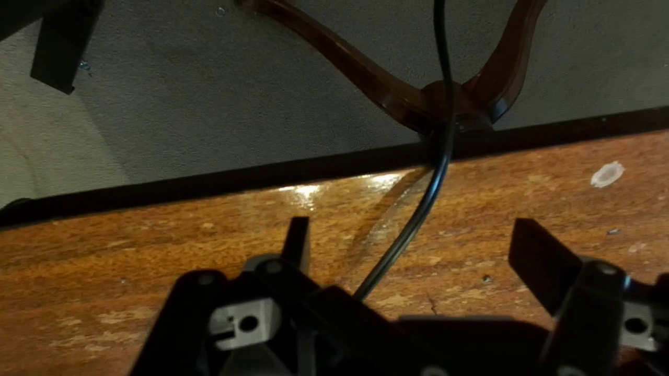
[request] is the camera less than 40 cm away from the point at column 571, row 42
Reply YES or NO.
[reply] NO
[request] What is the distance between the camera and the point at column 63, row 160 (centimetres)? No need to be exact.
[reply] About 99 cm
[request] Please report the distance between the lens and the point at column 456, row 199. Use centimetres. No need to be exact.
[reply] About 19 cm
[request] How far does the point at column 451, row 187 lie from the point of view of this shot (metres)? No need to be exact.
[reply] About 0.19 m
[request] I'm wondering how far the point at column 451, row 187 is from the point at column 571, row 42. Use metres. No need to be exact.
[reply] About 0.94 m
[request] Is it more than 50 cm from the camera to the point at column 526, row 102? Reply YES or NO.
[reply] YES
